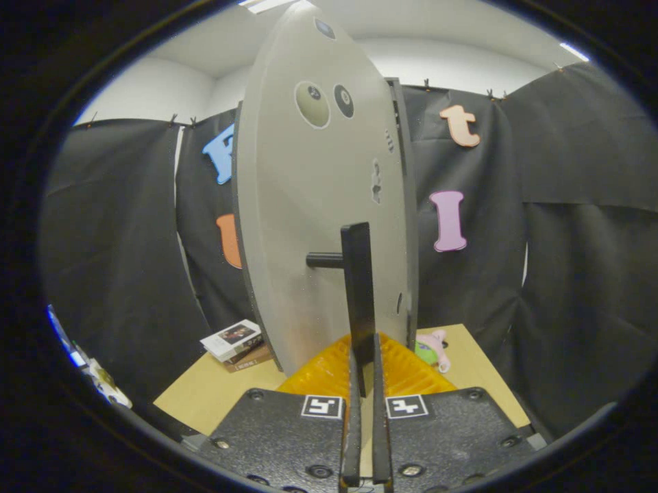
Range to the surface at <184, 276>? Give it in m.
1.085 metres
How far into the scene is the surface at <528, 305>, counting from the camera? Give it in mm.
716 millimetres
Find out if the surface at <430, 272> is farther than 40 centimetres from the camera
Yes
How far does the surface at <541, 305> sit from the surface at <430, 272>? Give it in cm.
59.4 centimetres
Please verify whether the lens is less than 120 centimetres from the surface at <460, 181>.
Yes
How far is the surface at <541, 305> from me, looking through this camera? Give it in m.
0.627 metres
